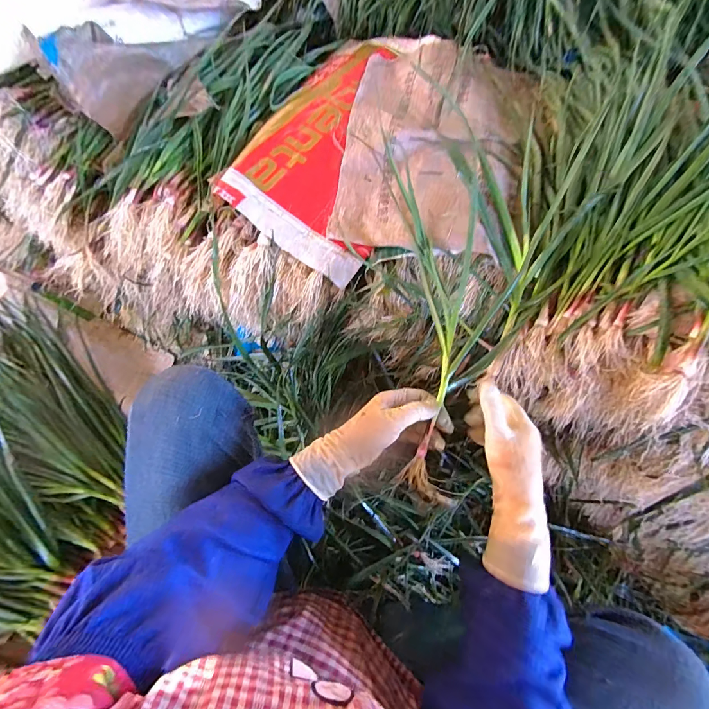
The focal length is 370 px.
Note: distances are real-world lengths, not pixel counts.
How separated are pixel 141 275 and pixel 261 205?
0.28 meters

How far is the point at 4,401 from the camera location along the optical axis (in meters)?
0.71

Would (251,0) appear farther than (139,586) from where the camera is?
Yes

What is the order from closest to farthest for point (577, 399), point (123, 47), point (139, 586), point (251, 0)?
point (139, 586)
point (577, 399)
point (123, 47)
point (251, 0)

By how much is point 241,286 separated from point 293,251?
0.343ft

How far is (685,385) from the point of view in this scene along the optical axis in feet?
1.39

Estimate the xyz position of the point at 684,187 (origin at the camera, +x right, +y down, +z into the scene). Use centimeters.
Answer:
(41.6, -21.1, 46.8)

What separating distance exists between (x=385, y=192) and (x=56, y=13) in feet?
2.14

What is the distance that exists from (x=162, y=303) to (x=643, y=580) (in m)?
1.08

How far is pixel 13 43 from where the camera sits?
618mm

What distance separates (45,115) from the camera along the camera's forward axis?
684 mm

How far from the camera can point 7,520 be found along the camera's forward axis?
669mm

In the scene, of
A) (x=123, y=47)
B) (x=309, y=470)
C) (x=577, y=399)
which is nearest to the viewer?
(x=309, y=470)

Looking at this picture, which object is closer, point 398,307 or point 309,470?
point 309,470

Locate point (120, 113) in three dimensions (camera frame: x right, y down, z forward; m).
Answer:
(-0.439, -0.452, 0.695)

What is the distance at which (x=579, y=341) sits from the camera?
489 mm

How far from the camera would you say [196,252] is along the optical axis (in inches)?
24.09

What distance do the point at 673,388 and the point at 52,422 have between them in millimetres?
1025

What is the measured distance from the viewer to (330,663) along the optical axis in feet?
1.19

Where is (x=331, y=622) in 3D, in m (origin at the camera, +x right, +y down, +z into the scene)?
(-0.025, 0.296, 0.409)

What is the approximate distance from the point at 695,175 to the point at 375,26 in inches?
28.47

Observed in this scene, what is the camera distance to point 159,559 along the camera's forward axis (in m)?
0.32
